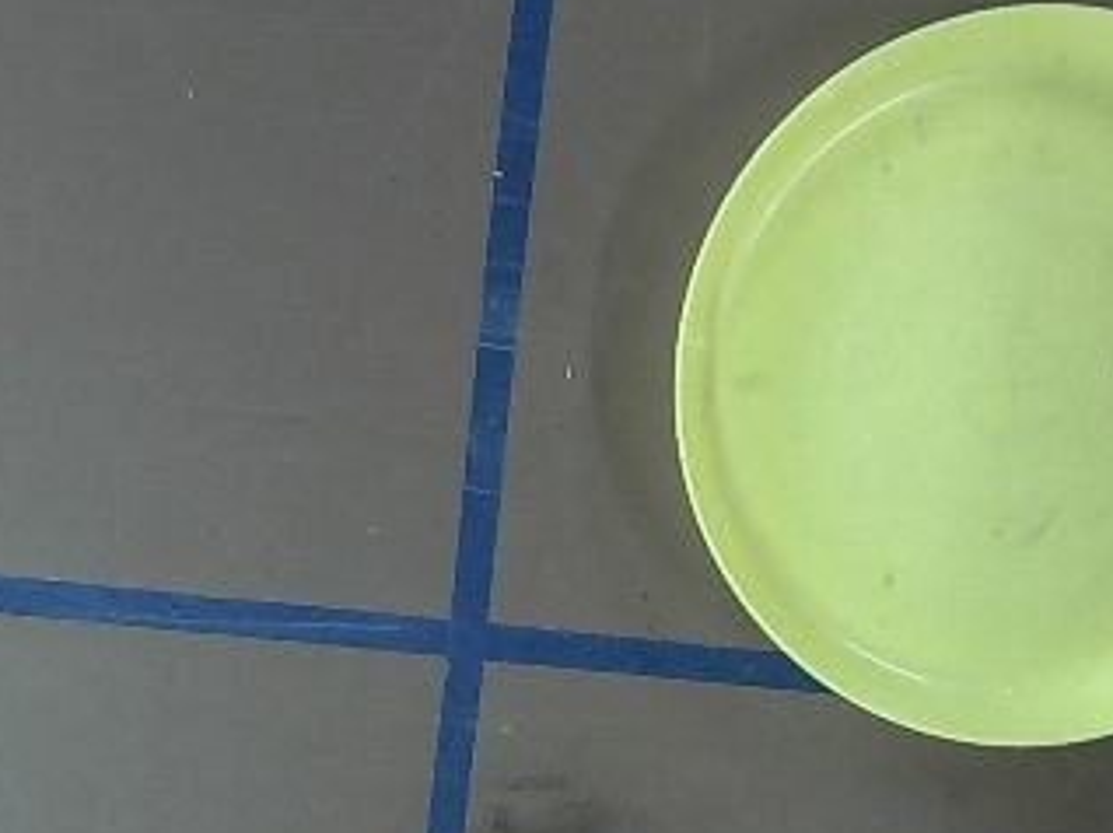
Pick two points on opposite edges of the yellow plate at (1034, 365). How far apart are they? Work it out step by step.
Real size ≈ 18.4 cm
Edge pixels: (1034, 8), (1034, 743)
Size in the image = 743 − 8 = 735 px
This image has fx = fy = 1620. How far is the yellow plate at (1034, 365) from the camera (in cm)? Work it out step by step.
Depth = focal length × real size / size in the image = 1620 × 18.4 / 735 = 40.6 cm
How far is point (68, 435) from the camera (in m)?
0.413
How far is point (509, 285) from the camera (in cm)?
41.3
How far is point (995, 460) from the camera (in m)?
0.422
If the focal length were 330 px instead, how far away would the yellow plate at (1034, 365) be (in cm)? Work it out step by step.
Depth = focal length × real size / size in the image = 330 × 18.4 / 735 = 8.3 cm
